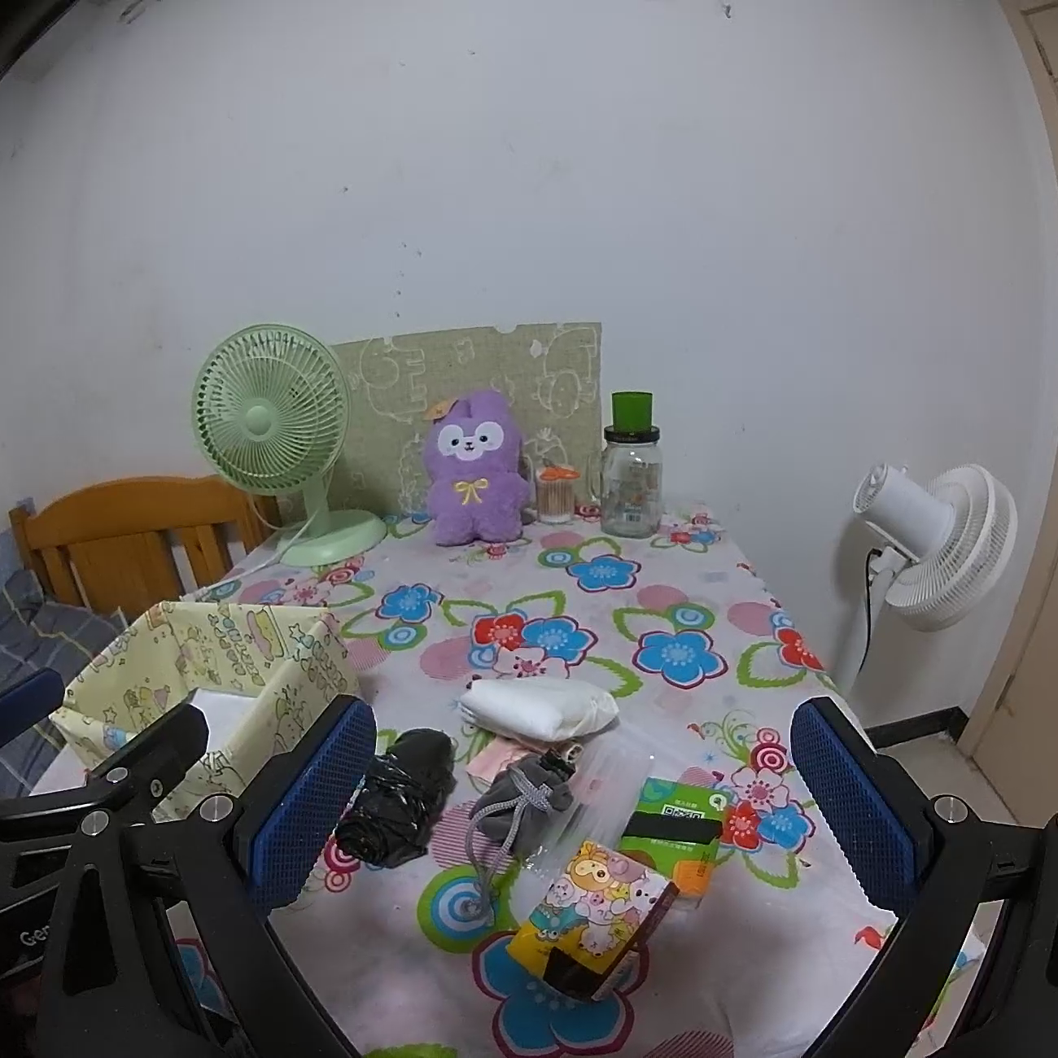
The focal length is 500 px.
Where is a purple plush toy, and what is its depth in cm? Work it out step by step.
Pixel: (479, 494)
Endpoints: (428, 472), (517, 463)
Size in pixels = √((517 − 428)² + (472 − 463)²) = 89 px
Actual size ≈ 12.3 cm
Depth = focal length × actual size / size in pixels = 500 × 12.3 / 89 = 69.1 cm
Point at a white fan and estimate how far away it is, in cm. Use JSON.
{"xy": [950, 534], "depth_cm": 61.7}
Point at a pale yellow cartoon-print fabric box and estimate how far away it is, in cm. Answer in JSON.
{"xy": [172, 662], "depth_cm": 32.1}
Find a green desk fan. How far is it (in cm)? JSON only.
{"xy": [271, 398], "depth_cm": 48.1}
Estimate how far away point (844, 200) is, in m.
0.59
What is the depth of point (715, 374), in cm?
72.0
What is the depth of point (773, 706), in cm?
35.8
